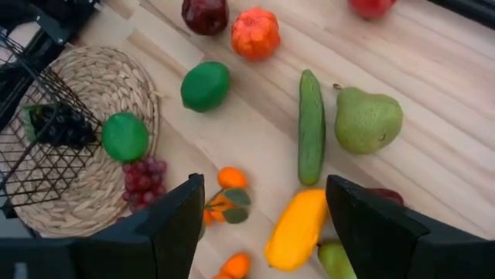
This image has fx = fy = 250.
[request] Please say distance from gripper finger tip until the yellow squash. (in mm)
[reply] Approximately 229 mm.
[request] Please say distance from gripper finger tip until the cucumber. (in mm)
[reply] Approximately 248 mm.
[request] Please say distance from gripper finger tip until the pear near x=370, y=115. (in mm)
[reply] Approximately 229 mm.
[request] Please say distance from gripper finger tip until the dark apple near x=205, y=12. (in mm)
[reply] Approximately 360 mm.
